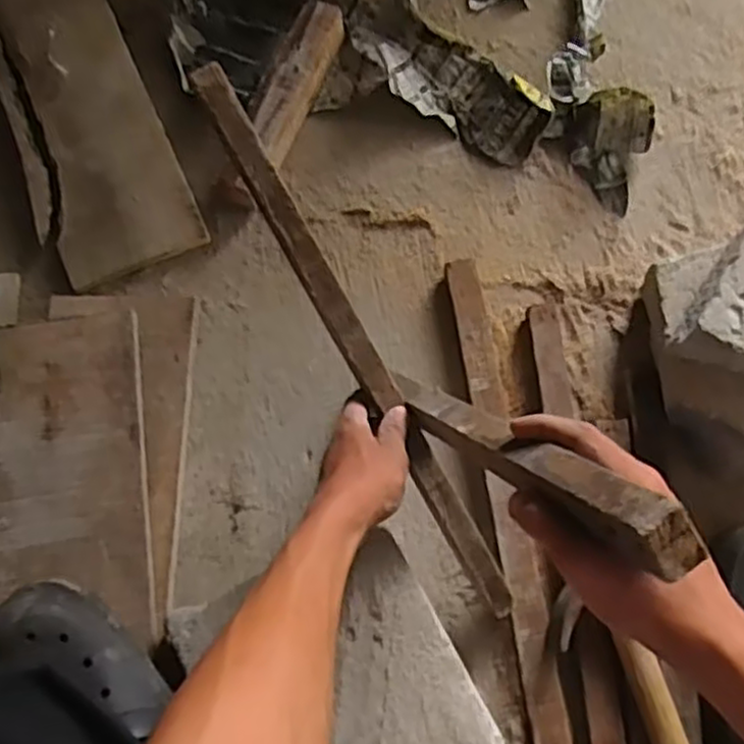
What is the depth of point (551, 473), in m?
0.460
